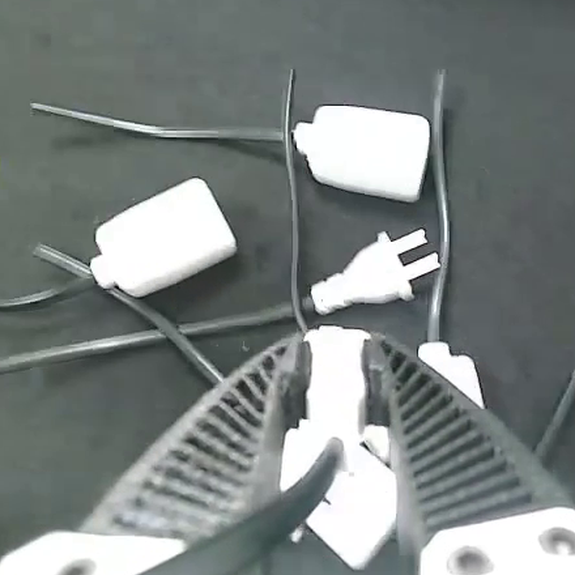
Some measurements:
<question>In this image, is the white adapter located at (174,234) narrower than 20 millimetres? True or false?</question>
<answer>False</answer>
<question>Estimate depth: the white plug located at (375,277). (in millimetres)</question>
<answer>~238 millimetres</answer>
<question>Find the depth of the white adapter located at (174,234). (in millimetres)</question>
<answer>~240 millimetres</answer>
